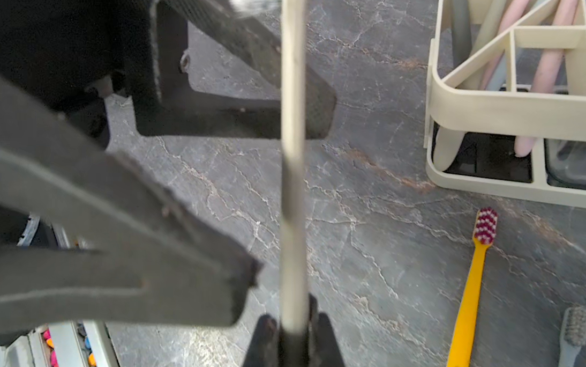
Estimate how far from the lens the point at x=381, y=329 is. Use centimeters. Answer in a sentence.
The point at x=381, y=329 has a depth from the camera of 25.9 centimeters.
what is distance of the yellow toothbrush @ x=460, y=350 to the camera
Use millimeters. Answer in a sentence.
From where the picture was taken, the yellow toothbrush @ x=460, y=350 is about 236 millimeters away.
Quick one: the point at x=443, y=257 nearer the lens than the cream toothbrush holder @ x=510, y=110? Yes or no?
no
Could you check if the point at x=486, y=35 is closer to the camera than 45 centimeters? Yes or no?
yes
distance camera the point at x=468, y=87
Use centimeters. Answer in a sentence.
The z-distance from the camera to the point at x=468, y=87 is 19.5 centimeters.
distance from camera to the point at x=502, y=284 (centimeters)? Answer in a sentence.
From where the picture was taken, the point at x=502, y=284 is about 24.9 centimeters away.
